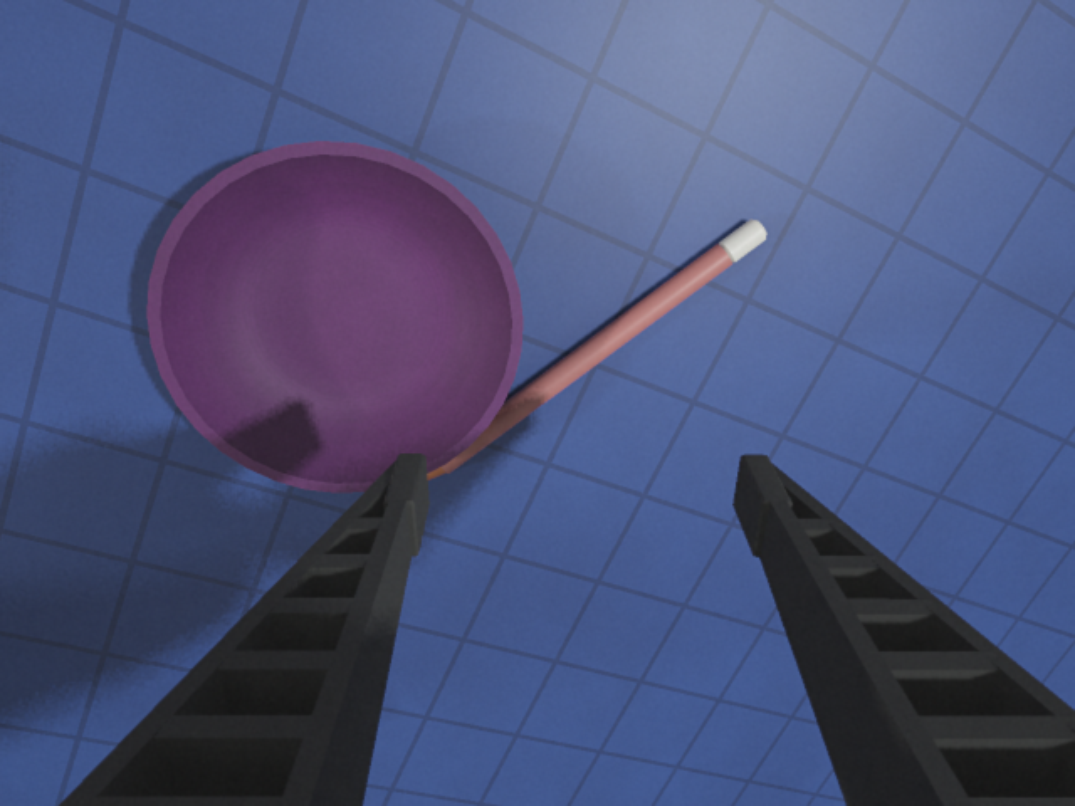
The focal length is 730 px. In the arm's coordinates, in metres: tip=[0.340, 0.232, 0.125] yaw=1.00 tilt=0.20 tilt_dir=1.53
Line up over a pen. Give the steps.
Pen: at (613, 336)
Going straight down, the gripper lands at: (525, 365)
Error right in the picture ≈ 0.025 m
Error up in the picture ≈ 0.010 m
Picture right, in the arm's axes = (cos(yaw), sin(yaw)) = (cos(1.00), sin(1.00)) = (0.540, 0.841)
Picture up, in the arm's axes = (-sin(yaw), cos(yaw)) = (-0.841, 0.540)
Move = error right · picture right + error up · picture up = 0.025 · (0.540, 0.841) + 0.010 · (-0.841, 0.540) = (0.005, 0.026) m
Target = tip + move = (0.340, 0.232) + (0.005, 0.026) = (0.345, 0.258) m
Distance to move = √(0.005² + 0.026²) = 0.026 m
Lined up to begin with (within 0.02 m)? 0.026 ≥ 0.02, so no
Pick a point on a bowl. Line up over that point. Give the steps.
Bowl: at (335, 314)
Going straight down, the gripper lands at: (525, 365)
Error right in the picture ≈ -0.054 m
Error up in the picture ≈ 0.020 m
Picture right, in the arm's axes = (cos(yaw), sin(yaw)) = (cos(1.00), sin(1.00)) = (0.540, 0.841)
Picture up, in the arm's axes = (-sin(yaw), cos(yaw)) = (-0.841, 0.540)
Move = error right · picture right + error up · picture up = -0.054 · (0.540, 0.841) + 0.020 · (-0.841, 0.540) = (-0.046, -0.035) m
Target = tip + move = (0.340, 0.232) + (-0.046, -0.035) = (0.294, 0.197) m
Distance to move = √((-0.046)² + (-0.035)²) = 0.058 m
Lined up to begin with (within 0.02 m)? 0.058 ≥ 0.02, so no
